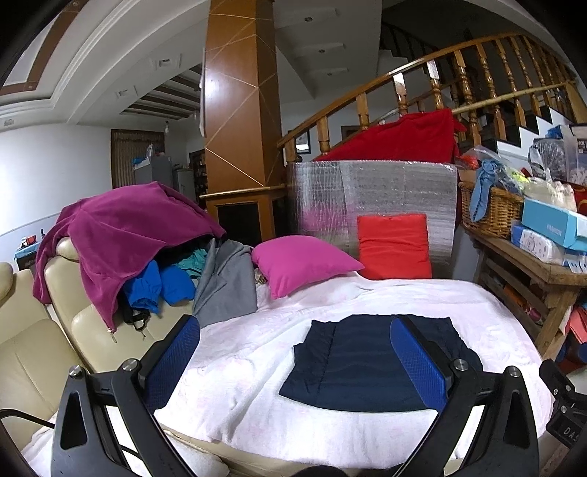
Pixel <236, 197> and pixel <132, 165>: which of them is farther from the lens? pixel <132, 165>
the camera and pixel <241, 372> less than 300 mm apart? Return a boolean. false
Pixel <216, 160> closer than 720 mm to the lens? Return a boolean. false
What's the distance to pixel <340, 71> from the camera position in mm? 3041 mm
